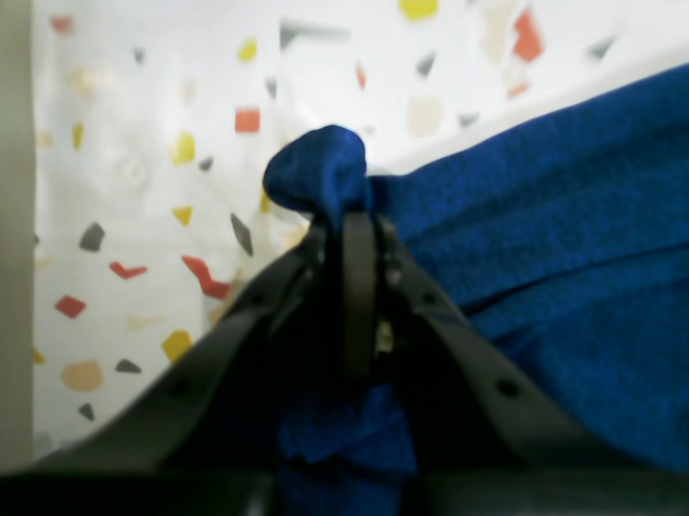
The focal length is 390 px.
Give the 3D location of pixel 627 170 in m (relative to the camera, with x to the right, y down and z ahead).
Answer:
(0.078, -0.024, 0.106)

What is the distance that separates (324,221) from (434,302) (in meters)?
0.04

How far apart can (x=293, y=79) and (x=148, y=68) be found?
0.169 feet

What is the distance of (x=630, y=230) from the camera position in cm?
10.5

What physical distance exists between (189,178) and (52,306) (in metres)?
0.07

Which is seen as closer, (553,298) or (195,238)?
(553,298)

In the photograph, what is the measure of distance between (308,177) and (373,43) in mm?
50

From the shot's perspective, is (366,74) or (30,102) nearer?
(366,74)

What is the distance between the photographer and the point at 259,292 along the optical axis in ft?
0.29

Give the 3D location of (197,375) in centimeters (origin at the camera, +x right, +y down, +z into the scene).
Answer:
(-2.4, 2.0, 6.4)

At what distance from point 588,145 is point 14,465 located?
0.805 feet

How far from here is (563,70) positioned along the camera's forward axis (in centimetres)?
11.2

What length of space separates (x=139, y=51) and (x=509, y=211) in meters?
0.13

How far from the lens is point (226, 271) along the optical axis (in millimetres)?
137

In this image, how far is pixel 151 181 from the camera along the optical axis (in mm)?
138

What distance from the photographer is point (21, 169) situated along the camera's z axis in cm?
15.2

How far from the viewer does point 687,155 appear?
0.335ft

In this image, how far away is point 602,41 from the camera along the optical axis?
0.360 feet

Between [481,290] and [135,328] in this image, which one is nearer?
[481,290]

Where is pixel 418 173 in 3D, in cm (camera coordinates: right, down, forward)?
(2.2, -2.5, 11.8)

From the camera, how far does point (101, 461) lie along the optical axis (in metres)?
0.05
